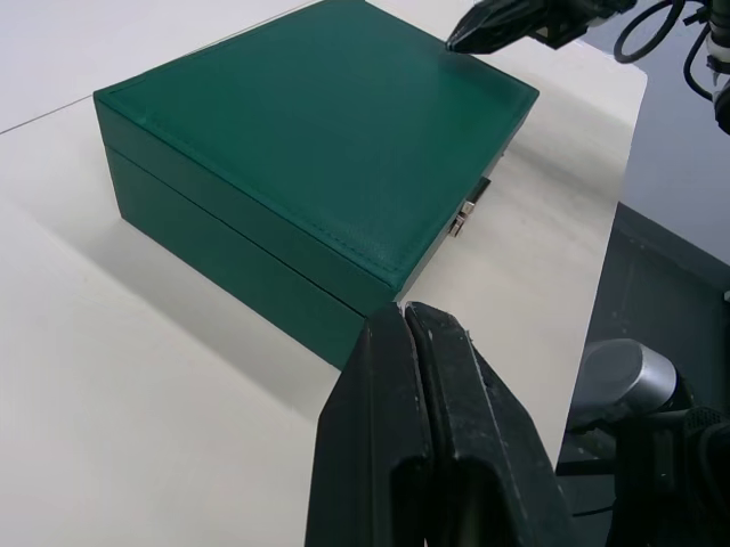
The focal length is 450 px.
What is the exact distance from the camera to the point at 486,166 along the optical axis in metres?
0.26

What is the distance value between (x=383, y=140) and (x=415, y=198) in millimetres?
44

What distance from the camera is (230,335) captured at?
248 mm

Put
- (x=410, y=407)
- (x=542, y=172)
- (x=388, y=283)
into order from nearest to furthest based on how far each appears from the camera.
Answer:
(x=410, y=407)
(x=388, y=283)
(x=542, y=172)

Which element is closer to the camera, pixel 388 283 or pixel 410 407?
pixel 410 407

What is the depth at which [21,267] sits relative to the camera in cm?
23.8

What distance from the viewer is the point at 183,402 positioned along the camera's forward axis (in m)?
0.22

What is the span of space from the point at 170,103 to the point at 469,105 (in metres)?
0.18

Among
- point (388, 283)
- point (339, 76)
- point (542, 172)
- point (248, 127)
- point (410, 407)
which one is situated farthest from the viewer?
point (542, 172)

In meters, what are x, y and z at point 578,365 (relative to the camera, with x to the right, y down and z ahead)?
(0.166, 0.072, 0.346)

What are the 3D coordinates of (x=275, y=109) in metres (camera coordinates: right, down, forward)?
(-0.046, -0.084, 0.232)

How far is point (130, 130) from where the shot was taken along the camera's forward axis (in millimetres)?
206

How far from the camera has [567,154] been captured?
0.47m

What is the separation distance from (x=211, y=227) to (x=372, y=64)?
15.5 cm

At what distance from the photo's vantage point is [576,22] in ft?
1.01

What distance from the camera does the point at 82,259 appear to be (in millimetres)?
251

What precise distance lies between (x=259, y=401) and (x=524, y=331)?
0.19 metres

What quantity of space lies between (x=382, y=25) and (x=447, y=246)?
0.17 meters

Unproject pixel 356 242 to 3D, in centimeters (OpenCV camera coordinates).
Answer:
(-0.3, -1.3, 19.1)

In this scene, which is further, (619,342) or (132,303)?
(619,342)

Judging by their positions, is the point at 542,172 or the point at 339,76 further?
the point at 542,172

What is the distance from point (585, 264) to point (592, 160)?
16.5 centimetres

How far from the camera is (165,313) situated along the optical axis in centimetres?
24.5
